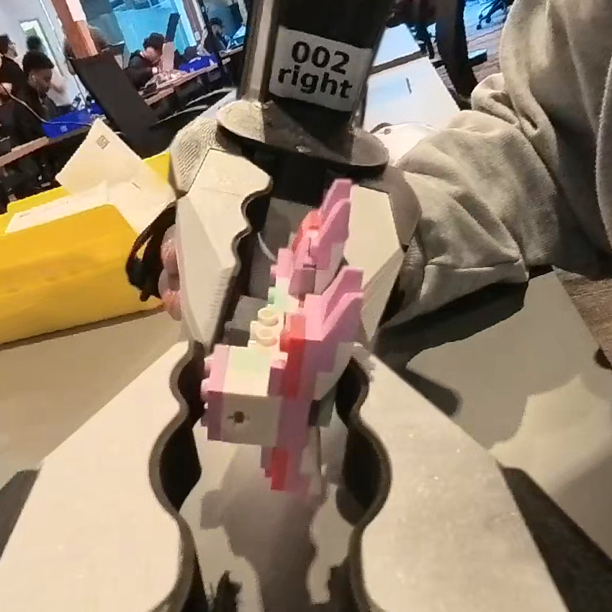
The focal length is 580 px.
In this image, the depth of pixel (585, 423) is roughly 251 millimetres.
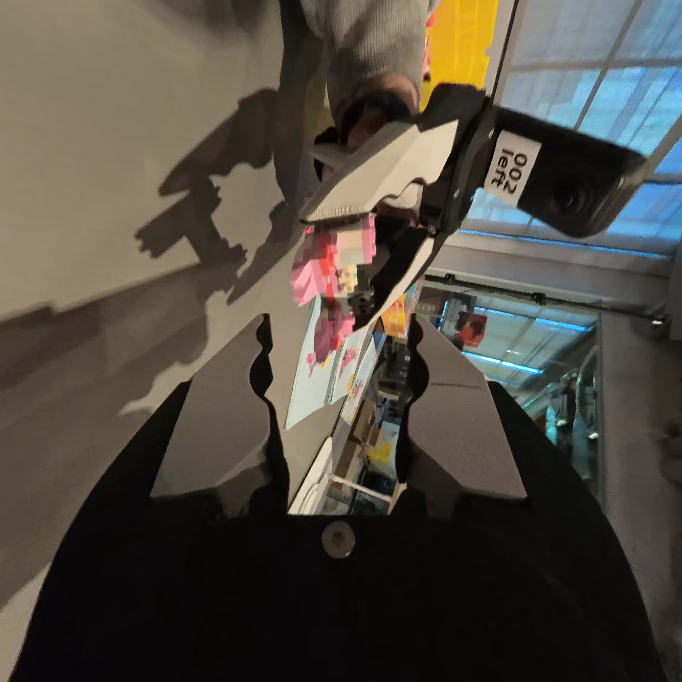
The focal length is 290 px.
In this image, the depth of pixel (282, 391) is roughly 327 millimetres.
